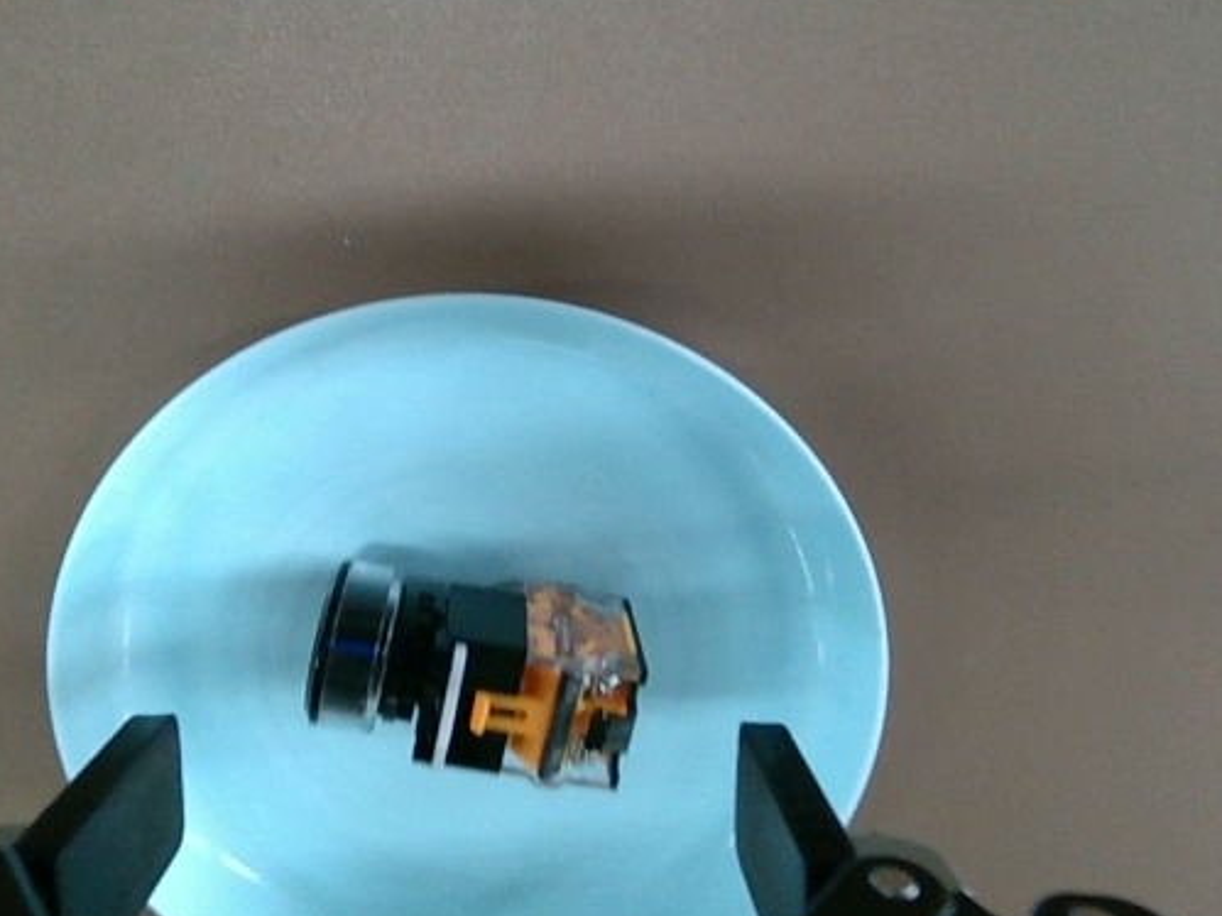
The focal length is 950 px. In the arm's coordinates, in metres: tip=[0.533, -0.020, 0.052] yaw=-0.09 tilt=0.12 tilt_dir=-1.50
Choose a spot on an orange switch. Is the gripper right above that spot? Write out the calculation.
Orange switch: pixel (478, 679)
Spot straight below the gripper: (471, 675)
Error right in the image ≈ 0.001 m
Error up in the image ≈ -0.001 m
Image right, in the arm's axes = (cos(yaw), sin(yaw)) = (cos(-0.09), sin(-0.09)) = (0.996, -0.090)
Image up, in the arm's axes = (-sin(yaw), cos(yaw)) = (0.090, 0.996)
Move = error right × image right + error up × image up = 0.001 × (0.996, -0.090) + (-0.001) × (0.090, 0.996) = (0.001, -0.001) m
Goal = tip + move = (0.533, -0.020) + (0.001, -0.001) = (0.534, -0.021) m
Length of the move = √(0.001² + (-0.001)²) = 0.001 m
Lined up (within 0.02 m)? 0.001 < 0.02, so yes
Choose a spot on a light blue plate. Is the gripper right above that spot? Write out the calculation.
Light blue plate: pixel (478, 437)
Spot straight below the gripper: (471, 675)
Error right in the image ≈ 0.001 m
Error up in the image ≈ 0.040 m
Image right, in the arm's axes = (cos(yaw), sin(yaw)) = (cos(-0.09), sin(-0.09)) = (0.996, -0.090)
Image up, in the arm's axes = (-sin(yaw), cos(yaw)) = (0.090, 0.996)
Move = error right × image right + error up × image up = 0.001 × (0.996, -0.090) + 0.040 × (0.090, 0.996) = (0.005, 0.040) m
Goal = tip + move = (0.533, -0.020) + (0.005, 0.040) = (0.538, 0.020) m
Length of the move = √(0.005² + 0.040²) = 0.040 m
Lined up (within 0.02 m)? 0.040 ≥ 0.02, so no
